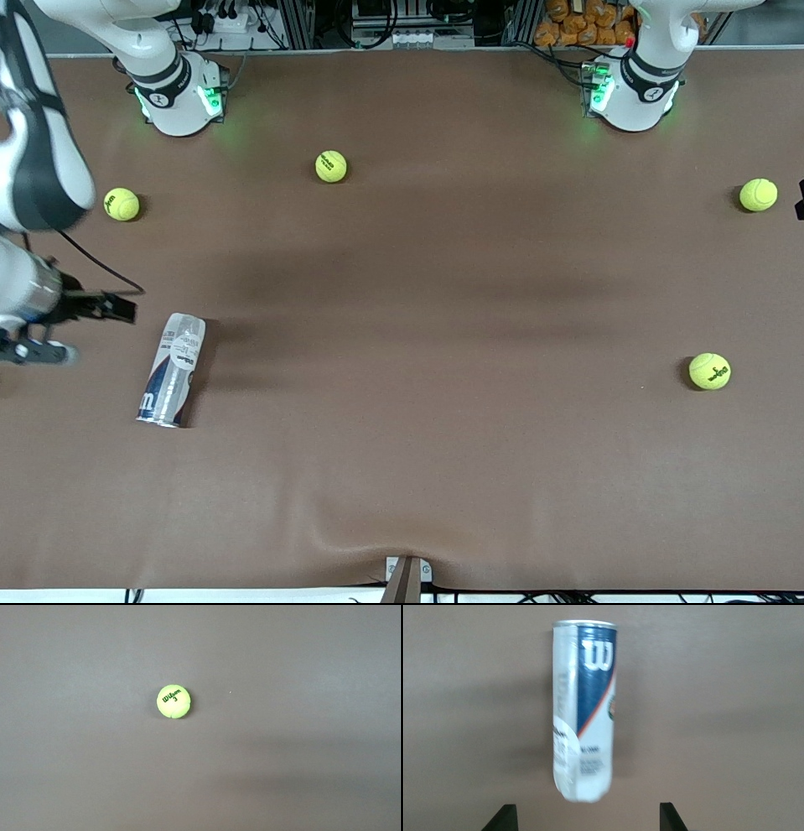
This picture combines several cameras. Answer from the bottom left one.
Side to side, the width of the ball at <173, 703> is about 2.8 inches.
